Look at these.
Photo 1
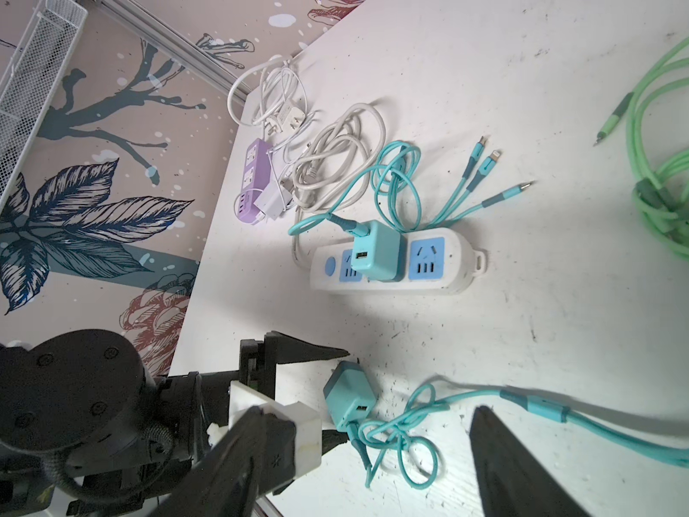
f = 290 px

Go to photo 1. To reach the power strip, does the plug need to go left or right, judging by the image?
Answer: Right
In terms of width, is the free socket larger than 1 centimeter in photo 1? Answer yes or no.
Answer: Yes
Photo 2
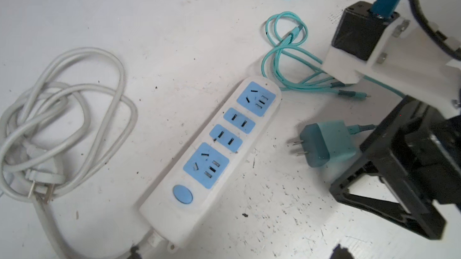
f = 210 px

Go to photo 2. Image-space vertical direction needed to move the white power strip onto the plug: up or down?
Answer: Up
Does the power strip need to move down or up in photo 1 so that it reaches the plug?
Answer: Down
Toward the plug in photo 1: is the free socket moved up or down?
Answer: Down
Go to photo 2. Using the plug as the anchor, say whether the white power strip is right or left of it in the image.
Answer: Left
